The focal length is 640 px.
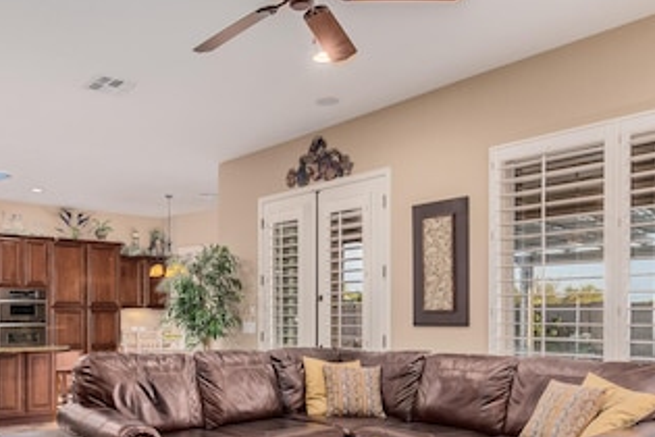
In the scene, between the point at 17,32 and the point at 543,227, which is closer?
the point at 17,32

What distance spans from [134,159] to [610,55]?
465cm

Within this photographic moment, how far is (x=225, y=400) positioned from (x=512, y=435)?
1810mm

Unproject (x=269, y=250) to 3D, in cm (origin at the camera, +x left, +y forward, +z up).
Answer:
(63, 675, -35)

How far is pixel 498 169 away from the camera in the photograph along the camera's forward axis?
16.6 feet

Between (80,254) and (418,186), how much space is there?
19.1 ft

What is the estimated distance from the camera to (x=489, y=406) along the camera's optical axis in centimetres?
413

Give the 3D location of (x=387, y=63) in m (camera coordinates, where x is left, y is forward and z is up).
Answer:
(-0.39, 4.85, 1.06)

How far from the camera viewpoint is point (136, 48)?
169 inches

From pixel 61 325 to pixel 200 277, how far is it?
3251mm

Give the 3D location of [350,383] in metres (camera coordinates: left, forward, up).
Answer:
(-0.16, 4.67, -1.21)

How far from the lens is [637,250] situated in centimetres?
435

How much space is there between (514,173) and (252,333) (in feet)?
10.6

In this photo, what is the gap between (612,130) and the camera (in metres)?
4.55

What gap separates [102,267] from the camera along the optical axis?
373 inches

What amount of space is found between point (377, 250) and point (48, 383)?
3943 mm

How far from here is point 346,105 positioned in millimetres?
5712

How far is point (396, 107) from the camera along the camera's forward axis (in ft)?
18.9

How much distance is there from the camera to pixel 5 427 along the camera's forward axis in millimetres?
6172

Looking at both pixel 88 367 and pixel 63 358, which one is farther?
pixel 63 358

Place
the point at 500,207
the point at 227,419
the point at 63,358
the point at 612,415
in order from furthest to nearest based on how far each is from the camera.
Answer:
1. the point at 63,358
2. the point at 500,207
3. the point at 227,419
4. the point at 612,415

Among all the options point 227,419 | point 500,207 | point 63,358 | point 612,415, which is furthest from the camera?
point 63,358

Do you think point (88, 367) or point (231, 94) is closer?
point (88, 367)
